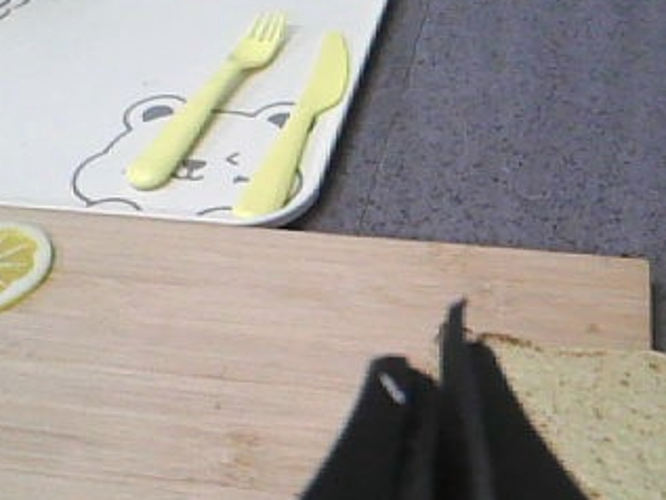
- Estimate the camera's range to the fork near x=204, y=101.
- 55.1 centimeters.
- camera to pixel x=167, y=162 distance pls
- 51.6 centimeters.
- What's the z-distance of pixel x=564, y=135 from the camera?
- 52.1 centimeters.
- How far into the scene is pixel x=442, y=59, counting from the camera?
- 58.1 centimeters.
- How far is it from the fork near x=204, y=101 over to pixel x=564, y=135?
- 19.0 centimeters.
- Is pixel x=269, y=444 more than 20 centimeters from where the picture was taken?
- Yes.
